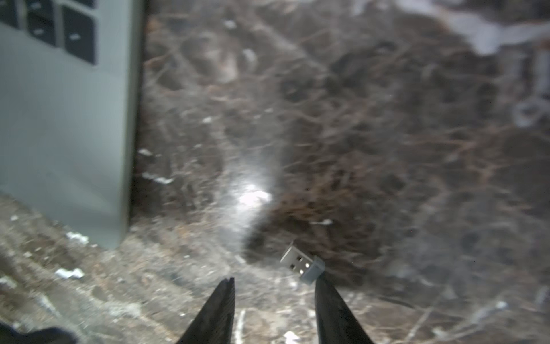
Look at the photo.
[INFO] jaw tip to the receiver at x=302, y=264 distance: 0.02 meters.
